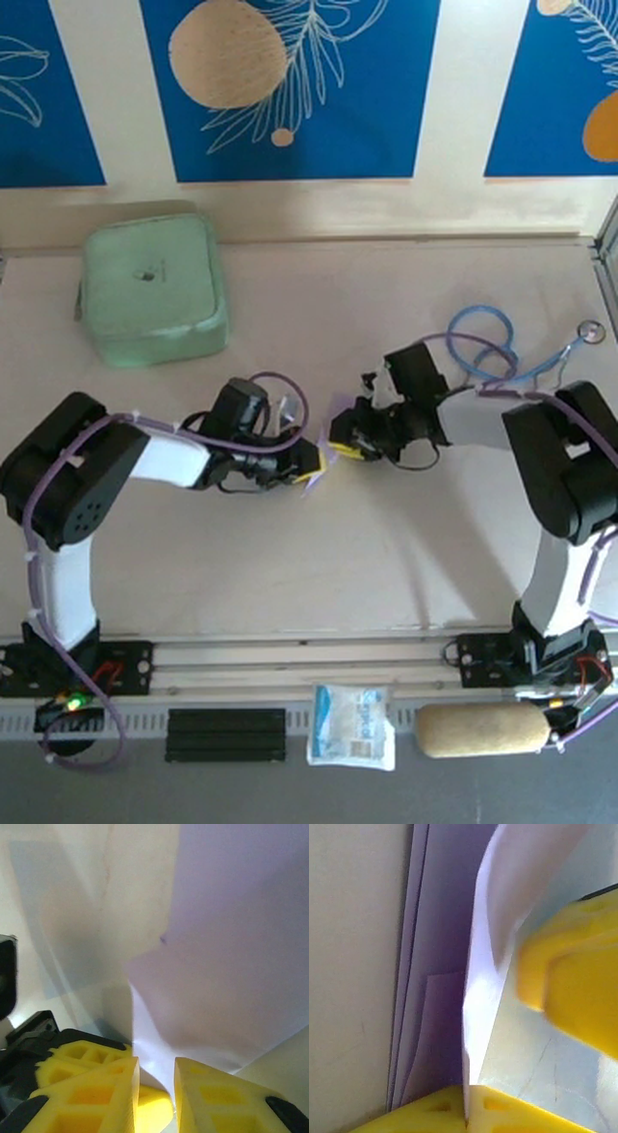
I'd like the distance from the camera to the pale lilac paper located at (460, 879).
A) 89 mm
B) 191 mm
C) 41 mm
A) 89 mm
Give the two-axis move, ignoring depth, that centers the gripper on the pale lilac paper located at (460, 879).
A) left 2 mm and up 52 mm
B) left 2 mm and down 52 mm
A) left 2 mm and up 52 mm
